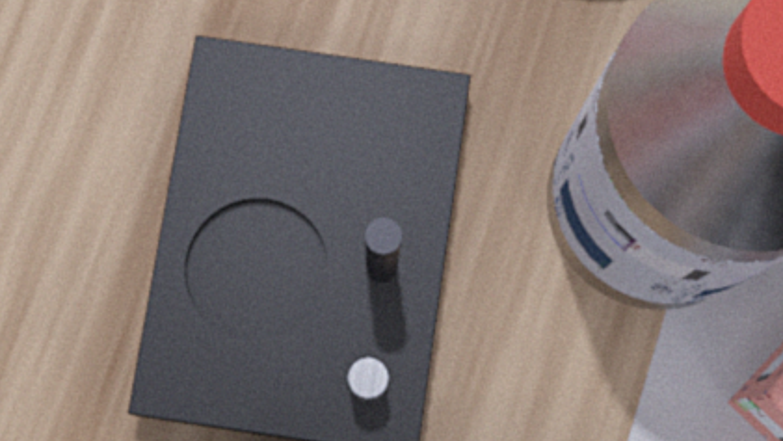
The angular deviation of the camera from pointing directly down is 11 degrees.
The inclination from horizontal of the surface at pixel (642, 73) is 56 degrees.
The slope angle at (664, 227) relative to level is 89 degrees.
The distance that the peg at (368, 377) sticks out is 1.9 cm.
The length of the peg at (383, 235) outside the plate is 4.8 cm.
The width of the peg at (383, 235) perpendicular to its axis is 0.9 cm.
